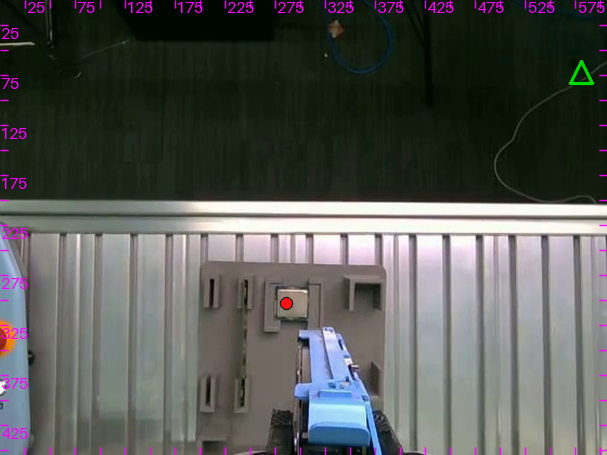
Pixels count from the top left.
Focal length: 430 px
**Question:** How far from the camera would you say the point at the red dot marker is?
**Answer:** 46.3 cm

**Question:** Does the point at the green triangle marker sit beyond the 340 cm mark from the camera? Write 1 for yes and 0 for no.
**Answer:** 0

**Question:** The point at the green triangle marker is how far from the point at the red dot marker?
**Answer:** 142.6 cm

